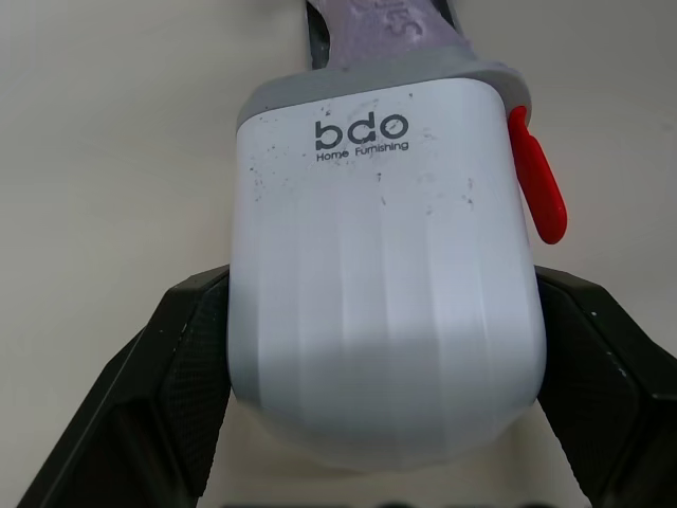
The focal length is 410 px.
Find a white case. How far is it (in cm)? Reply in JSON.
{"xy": [386, 333], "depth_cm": 7.0}
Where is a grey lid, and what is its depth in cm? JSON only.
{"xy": [419, 66], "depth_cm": 8.8}
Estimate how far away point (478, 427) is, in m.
0.07
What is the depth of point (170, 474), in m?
0.06
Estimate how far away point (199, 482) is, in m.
0.07
